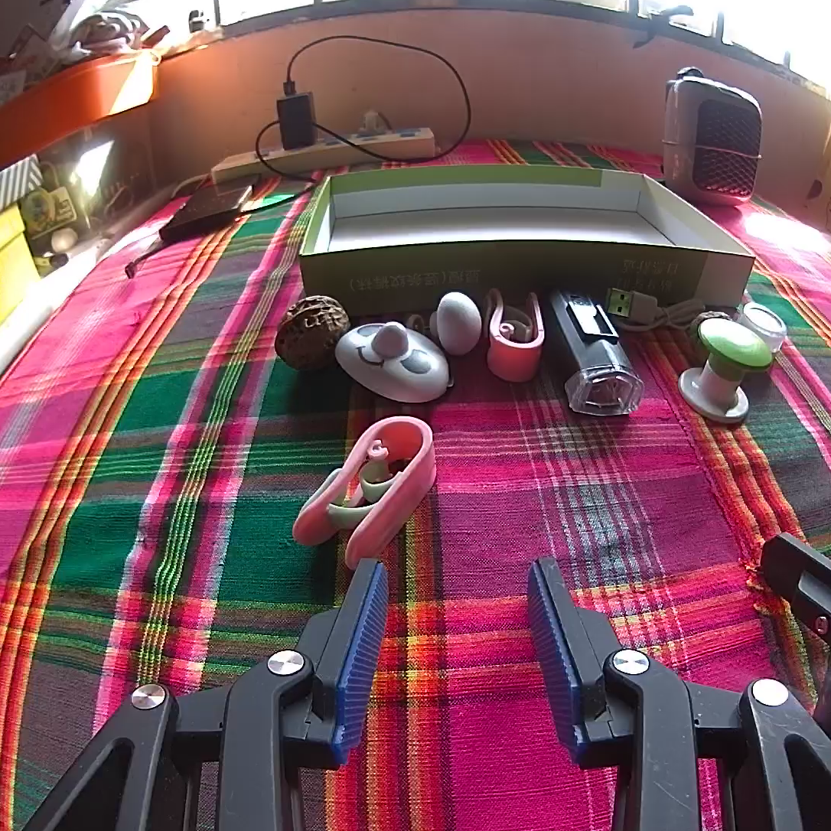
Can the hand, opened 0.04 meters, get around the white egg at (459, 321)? Yes
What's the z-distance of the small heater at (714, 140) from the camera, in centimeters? ~32.4 centimeters
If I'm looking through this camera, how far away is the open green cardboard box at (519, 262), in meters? ~0.203 meters
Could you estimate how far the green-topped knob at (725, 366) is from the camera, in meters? ~0.161 meters
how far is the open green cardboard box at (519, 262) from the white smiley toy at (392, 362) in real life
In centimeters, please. ~8.5 centimeters
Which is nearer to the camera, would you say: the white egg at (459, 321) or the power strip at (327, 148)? The white egg
